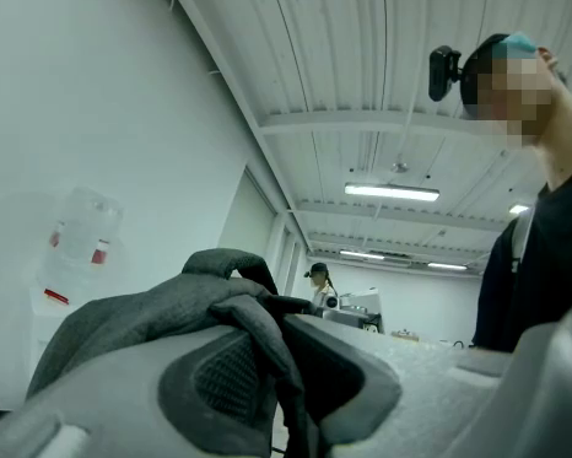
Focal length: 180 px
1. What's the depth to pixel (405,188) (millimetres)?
Pixel (405,188) sits about 1931 mm away.
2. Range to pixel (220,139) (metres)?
The camera is 1.523 m from pixel (220,139).
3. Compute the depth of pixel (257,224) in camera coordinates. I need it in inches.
Maybe 109.8 in.
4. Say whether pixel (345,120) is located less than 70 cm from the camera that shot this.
nope
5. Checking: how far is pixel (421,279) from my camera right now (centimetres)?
The camera is 446.3 cm from pixel (421,279).
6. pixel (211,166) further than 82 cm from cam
yep
